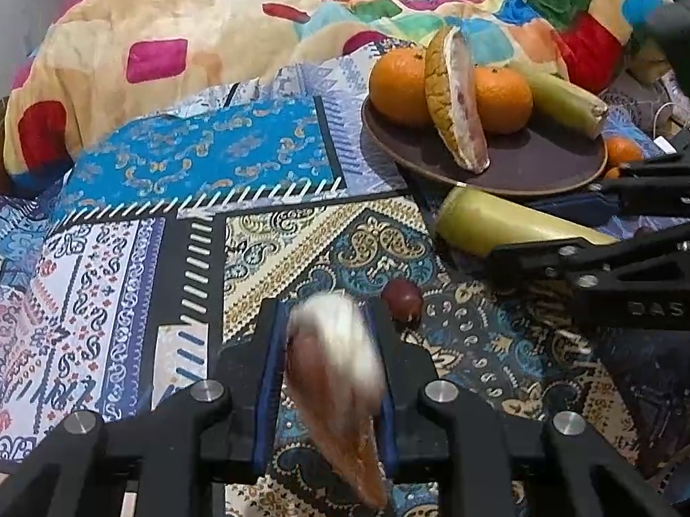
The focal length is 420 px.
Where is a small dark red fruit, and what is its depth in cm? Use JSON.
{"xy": [403, 295], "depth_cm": 19.0}
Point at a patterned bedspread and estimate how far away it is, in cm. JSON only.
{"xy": [102, 295], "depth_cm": 20.5}
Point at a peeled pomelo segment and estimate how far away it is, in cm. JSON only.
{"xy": [449, 66], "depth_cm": 25.7}
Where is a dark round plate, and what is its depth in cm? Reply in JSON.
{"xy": [544, 159], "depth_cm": 28.5}
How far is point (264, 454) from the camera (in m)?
0.065
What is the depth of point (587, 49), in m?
0.607
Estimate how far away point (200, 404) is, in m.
0.071
